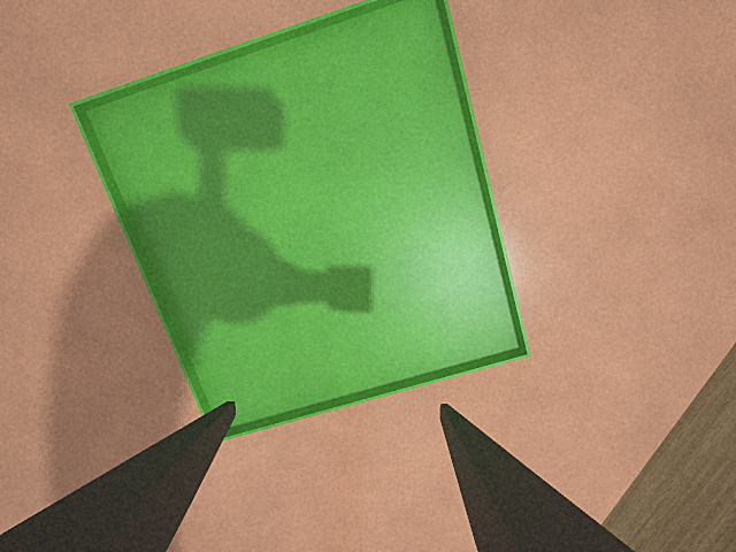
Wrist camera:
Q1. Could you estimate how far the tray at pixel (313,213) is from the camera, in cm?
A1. 23.1 cm

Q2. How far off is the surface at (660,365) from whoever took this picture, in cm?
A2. 25.1 cm

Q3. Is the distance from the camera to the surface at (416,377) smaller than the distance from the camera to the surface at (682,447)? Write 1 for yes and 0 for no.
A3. 1

